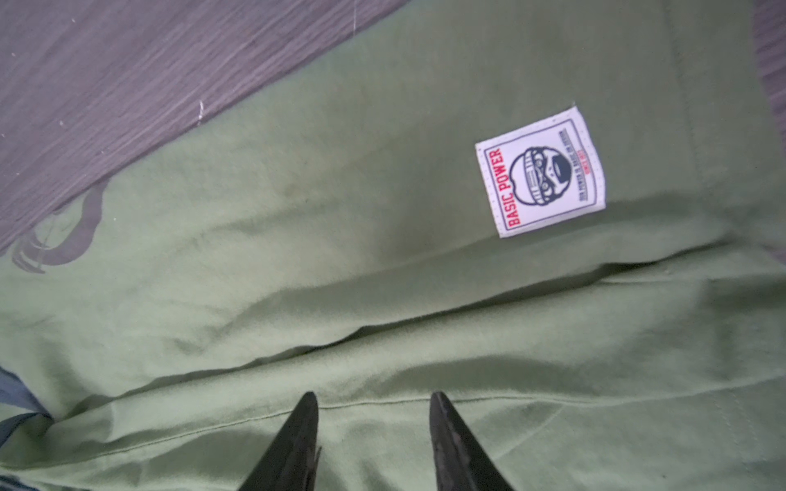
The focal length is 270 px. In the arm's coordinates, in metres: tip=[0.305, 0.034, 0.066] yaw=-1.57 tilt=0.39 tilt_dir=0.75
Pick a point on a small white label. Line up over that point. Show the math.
Small white label: pixel (541, 171)
Spot straight below the gripper: (404, 326)
Offset right in the picture ≈ 0.058 m
Offset up in the picture ≈ 0.074 m
Picture right, in the arm's axes = (cos(yaw), sin(yaw)) = (cos(-1.57), sin(-1.57)) = (0.001, -1.000)
Picture up, in the arm's axes = (-sin(yaw), cos(yaw)) = (1.000, 0.001)
Move = offset right × picture right + offset up × picture up = 0.058 × (0.001, -1.000) + 0.074 × (1.000, 0.001) = (0.074, -0.058) m
Goal = tip + move = (0.305, 0.034) + (0.074, -0.058) = (0.379, -0.024) m
Distance to move = √(0.074² + (-0.058)²) = 0.094 m
Lined up before the move (within 0.02 m)? 0.094 ≥ 0.02, so no
